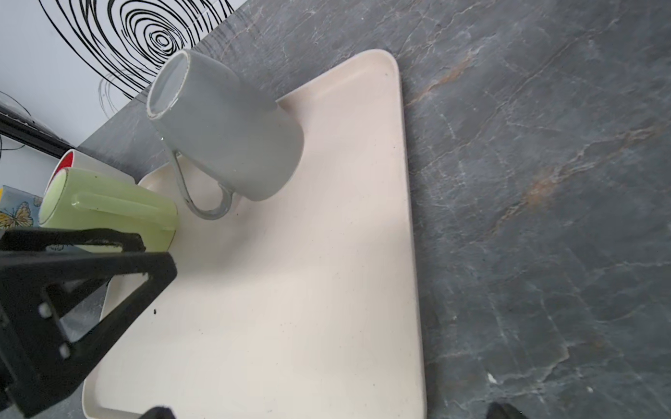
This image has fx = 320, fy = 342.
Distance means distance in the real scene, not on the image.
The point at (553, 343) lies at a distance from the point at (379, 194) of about 0.125 meters.
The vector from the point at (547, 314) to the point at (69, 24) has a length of 0.758 meters.
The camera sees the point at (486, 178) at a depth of 0.190 meters.
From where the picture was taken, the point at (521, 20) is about 0.215 meters away.
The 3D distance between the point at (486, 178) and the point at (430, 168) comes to 0.035 meters.
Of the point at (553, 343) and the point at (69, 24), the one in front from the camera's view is the point at (553, 343).
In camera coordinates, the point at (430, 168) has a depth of 0.212 meters.
